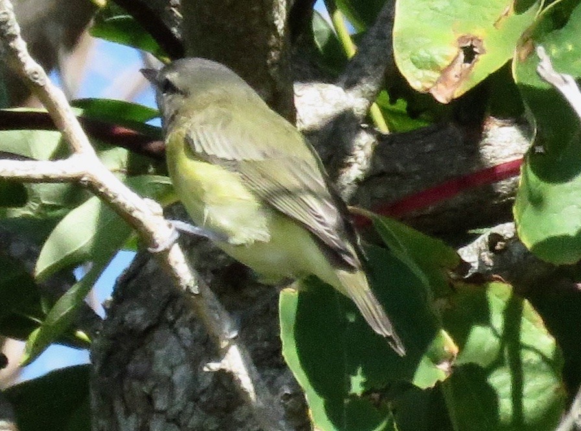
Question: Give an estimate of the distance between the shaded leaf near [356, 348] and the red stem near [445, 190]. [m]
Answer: ~0.072m

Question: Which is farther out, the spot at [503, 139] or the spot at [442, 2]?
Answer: the spot at [503, 139]

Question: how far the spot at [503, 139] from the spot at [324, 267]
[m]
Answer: ~0.078m

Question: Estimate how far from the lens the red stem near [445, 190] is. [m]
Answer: ~0.468m

